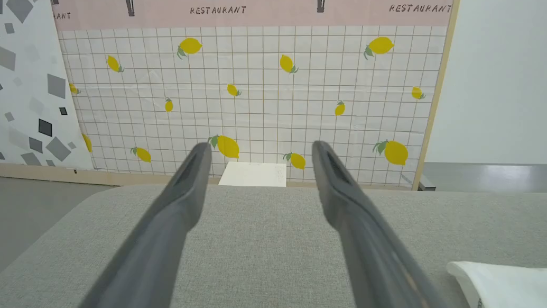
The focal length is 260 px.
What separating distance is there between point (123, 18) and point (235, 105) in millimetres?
466

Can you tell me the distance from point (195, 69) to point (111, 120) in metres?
0.405

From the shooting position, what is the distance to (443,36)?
30.80 inches

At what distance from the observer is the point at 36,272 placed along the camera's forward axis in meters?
0.282

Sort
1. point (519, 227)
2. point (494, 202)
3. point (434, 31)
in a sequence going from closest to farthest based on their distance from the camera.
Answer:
1. point (519, 227)
2. point (494, 202)
3. point (434, 31)

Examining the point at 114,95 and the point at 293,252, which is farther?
the point at 114,95

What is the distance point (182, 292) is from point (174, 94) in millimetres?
765

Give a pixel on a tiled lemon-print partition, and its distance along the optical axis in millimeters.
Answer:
(252, 83), 864 millimeters

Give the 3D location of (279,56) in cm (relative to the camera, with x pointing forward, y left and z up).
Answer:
(82.3, -1.9, 31.3)

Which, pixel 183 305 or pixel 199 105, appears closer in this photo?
pixel 183 305

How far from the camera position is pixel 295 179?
1.027 meters

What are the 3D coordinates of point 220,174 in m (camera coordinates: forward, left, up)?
(1.038, 0.213, -0.081)

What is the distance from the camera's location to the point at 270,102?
892 millimetres

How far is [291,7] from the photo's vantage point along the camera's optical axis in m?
0.758

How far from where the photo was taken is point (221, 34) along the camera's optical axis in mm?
794

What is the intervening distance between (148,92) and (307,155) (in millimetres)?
623

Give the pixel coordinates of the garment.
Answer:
(528,289)

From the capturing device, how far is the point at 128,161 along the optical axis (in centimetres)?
102.4

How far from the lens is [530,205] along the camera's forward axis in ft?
1.361
